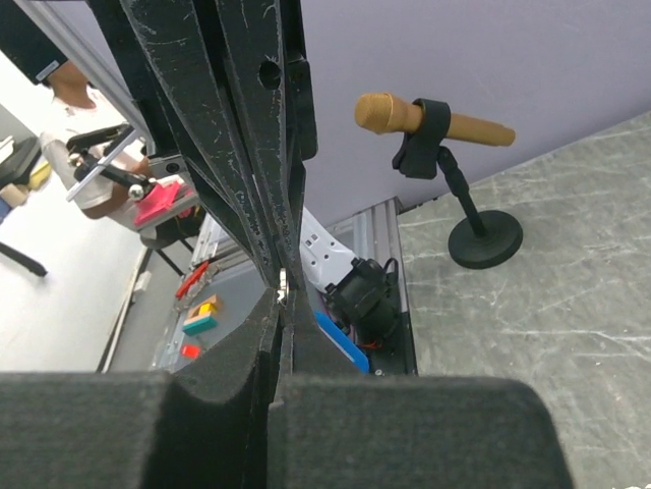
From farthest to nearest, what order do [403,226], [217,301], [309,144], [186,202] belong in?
[186,202] → [217,301] → [403,226] → [309,144]

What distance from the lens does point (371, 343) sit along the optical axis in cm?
66.3

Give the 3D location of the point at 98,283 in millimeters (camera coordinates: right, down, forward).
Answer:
(-1469, 253, 2766)

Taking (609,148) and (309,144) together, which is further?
(609,148)

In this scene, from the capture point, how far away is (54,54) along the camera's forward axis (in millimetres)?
784

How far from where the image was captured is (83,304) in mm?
2612

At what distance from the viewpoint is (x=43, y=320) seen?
235.8 centimetres

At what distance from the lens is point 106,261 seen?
289.2 cm

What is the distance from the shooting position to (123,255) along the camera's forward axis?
119.65 inches

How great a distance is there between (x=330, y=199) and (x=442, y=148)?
0.338 m

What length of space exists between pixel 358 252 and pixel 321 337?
0.733 metres

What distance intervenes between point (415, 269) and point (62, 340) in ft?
7.876

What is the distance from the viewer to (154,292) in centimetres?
286.8

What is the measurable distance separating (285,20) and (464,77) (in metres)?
0.629

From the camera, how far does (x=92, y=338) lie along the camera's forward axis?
8.473 ft

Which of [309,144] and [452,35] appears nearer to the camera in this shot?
[309,144]

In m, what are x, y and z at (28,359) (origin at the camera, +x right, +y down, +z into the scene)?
(-1.554, 0.599, 2.217)
